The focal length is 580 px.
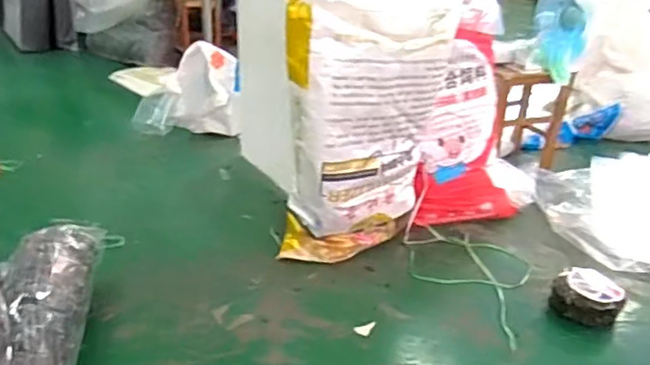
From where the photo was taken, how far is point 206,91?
8.166ft

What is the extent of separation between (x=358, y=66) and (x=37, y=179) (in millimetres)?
1440

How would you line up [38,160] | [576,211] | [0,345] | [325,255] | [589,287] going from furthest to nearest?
[38,160] > [576,211] > [325,255] > [589,287] > [0,345]

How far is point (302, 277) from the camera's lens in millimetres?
1675

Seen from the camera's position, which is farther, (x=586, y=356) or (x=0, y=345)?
(x=586, y=356)

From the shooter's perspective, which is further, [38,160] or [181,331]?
[38,160]

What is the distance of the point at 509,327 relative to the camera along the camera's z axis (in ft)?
4.80

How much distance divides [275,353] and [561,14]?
148.4 cm

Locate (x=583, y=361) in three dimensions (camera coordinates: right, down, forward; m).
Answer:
(0.600, 0.417, 1.323)

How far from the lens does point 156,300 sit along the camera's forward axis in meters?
1.51

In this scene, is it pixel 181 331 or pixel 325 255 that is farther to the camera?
pixel 325 255

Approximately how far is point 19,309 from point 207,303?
1.539ft

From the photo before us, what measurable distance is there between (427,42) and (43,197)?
1.45 meters

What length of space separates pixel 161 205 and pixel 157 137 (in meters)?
0.56

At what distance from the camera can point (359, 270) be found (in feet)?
5.55

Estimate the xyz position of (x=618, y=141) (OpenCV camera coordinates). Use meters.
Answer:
(1.335, -0.182, 2.667)

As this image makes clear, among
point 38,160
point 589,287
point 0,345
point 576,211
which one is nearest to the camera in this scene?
point 0,345

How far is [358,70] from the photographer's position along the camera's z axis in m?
1.44

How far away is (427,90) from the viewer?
157.0 centimetres

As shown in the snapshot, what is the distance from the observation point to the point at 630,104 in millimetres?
2533

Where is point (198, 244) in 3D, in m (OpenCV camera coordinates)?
(-0.394, 0.194, 1.796)

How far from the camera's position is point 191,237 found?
184.7 cm

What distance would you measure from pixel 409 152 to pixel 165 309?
31.41 inches
